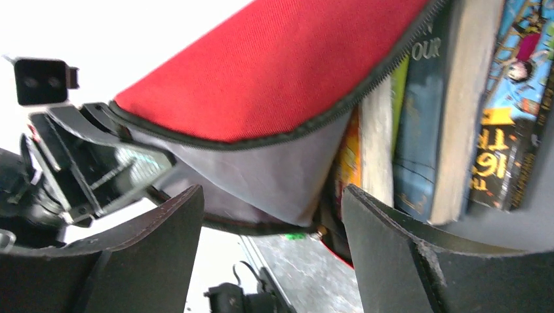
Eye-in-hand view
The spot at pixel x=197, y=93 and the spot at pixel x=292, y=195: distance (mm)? 114 millimeters
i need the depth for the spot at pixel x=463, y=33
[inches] 8.1 inches
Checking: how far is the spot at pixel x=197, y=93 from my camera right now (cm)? 17.1 centimeters
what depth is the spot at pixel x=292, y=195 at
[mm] 237 millimeters
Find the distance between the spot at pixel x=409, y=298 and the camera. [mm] 75 millimeters
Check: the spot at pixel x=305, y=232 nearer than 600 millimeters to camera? Yes
